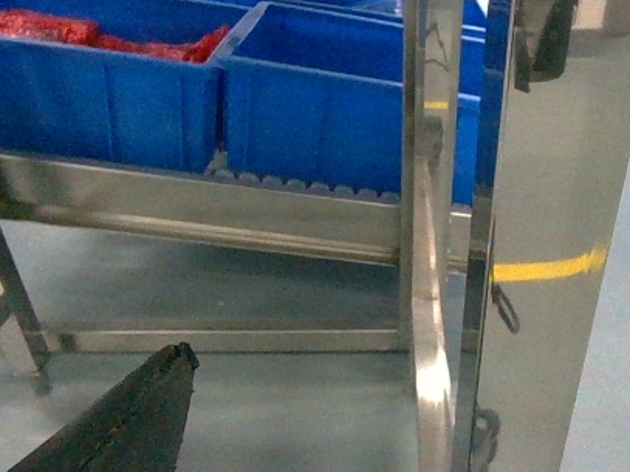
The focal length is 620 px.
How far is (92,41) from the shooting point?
3.726 feet

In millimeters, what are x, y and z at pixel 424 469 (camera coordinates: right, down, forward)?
(110, 232, 613)

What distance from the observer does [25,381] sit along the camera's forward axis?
102.3cm

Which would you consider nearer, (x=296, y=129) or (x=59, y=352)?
(x=296, y=129)

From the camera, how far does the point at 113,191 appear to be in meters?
0.924

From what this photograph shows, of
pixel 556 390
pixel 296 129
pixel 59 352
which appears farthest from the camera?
pixel 59 352

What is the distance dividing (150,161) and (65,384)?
14.80 inches

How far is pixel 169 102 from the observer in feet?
2.893

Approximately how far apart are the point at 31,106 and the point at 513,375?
2.862 ft

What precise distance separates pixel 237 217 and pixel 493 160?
0.768m

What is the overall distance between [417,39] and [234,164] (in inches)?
13.83

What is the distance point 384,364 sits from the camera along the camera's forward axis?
100.5 centimetres

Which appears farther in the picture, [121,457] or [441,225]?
[441,225]

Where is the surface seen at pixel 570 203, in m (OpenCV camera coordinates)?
(0.074, -0.009, 0.174)

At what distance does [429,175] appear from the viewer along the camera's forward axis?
0.738 m

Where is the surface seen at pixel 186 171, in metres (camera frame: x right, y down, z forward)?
(-0.187, -0.096, 0.940)

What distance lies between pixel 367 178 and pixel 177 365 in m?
0.855

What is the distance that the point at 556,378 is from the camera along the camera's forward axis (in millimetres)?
211

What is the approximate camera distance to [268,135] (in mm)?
905

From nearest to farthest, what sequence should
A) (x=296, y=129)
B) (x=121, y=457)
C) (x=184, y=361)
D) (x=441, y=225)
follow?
(x=121, y=457), (x=184, y=361), (x=441, y=225), (x=296, y=129)

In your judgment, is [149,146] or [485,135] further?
[149,146]

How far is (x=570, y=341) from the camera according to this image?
20.0 cm

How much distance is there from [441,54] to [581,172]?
540 mm
